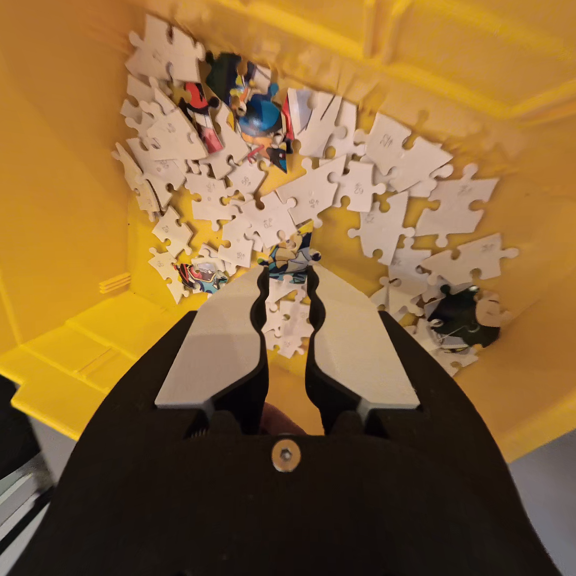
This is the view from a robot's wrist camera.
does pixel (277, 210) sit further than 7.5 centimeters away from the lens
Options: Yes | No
Yes
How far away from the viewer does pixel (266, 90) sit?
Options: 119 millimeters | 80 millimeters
119 millimeters
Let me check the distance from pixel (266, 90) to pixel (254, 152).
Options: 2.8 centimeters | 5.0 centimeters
2.8 centimeters
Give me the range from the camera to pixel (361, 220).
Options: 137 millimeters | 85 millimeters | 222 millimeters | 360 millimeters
137 millimeters
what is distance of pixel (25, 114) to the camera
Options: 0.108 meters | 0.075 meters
0.108 meters
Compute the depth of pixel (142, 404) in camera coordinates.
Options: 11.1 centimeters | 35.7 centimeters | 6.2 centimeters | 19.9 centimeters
6.2 centimeters
